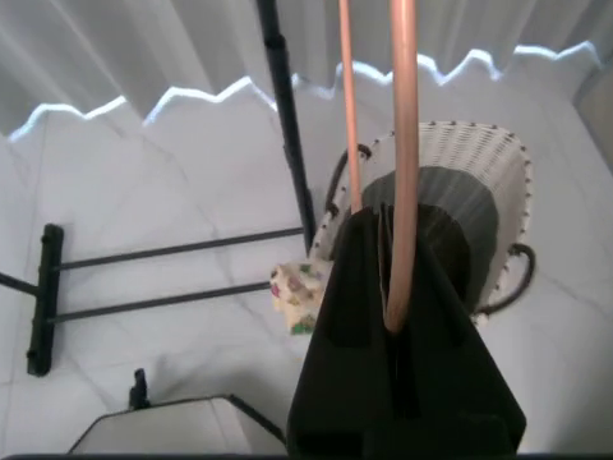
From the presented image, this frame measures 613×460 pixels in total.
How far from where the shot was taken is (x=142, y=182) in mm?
1271

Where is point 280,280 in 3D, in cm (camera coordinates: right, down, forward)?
(-3.8, 7.6, 63.2)

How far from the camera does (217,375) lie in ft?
3.472

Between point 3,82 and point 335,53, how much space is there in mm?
947

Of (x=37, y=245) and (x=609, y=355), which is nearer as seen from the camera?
(x=609, y=355)

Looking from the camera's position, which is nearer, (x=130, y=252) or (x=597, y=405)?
(x=597, y=405)

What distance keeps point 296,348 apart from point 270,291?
165 mm

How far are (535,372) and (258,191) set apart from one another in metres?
0.896

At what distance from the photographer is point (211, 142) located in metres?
1.306

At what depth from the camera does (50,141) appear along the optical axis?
52.74 inches

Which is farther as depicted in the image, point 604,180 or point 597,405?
point 604,180

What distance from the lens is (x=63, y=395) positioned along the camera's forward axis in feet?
3.486

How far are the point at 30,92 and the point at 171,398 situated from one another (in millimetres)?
993

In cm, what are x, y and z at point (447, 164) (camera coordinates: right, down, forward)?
(30.7, -14.3, 87.1)

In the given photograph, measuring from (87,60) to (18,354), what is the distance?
2.632 feet

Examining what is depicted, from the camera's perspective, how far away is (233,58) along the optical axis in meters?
1.237

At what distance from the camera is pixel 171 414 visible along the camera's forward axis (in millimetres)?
838

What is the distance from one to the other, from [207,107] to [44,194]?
544mm

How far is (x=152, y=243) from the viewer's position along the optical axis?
47.19 inches

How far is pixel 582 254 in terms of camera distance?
109.3cm

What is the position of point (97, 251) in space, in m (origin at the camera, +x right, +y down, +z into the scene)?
(-0.578, 0.059, 1.200)
